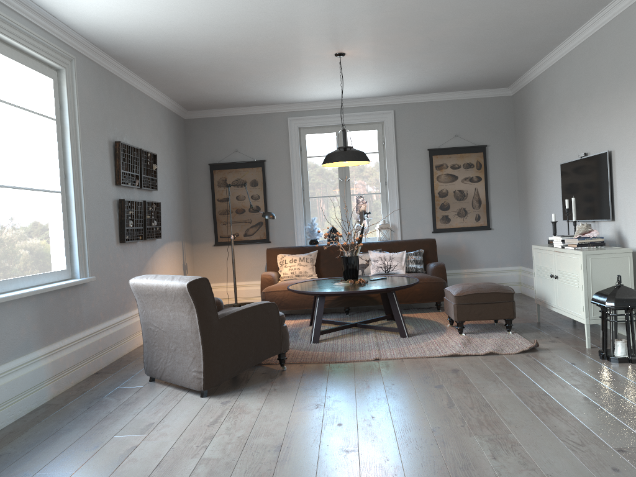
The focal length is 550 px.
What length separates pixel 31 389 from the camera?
3.58 meters

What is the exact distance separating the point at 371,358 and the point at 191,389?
4.70 feet

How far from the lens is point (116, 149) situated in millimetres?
5169

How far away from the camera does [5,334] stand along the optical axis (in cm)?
341

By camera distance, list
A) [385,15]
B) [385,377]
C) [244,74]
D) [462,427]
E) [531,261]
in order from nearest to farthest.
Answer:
[462,427] < [385,377] < [385,15] < [244,74] < [531,261]

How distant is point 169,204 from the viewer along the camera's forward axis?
265 inches

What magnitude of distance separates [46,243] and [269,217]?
18960 millimetres

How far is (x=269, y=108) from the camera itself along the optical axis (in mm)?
7504

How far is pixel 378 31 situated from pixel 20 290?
11.5 ft

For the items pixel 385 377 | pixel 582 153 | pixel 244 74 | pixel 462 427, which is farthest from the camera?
pixel 244 74

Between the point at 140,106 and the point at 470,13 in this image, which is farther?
the point at 140,106

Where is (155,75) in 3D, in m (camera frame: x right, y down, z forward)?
(-1.69, -1.66, 5.73)

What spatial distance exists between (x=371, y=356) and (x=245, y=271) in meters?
3.55

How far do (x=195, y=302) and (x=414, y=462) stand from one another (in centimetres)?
174

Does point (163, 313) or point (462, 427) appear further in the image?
point (163, 313)

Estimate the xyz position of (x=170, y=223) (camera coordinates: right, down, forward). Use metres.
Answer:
(-1.80, -0.14, 6.73)

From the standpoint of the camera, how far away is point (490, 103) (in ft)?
24.3

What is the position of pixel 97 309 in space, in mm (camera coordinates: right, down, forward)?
(-1868, 632, 4659)

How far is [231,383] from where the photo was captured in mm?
3908

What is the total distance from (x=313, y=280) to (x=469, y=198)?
272 cm

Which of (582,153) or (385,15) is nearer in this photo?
(385,15)

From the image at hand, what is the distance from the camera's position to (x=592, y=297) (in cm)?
405

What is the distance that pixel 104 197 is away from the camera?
4920mm
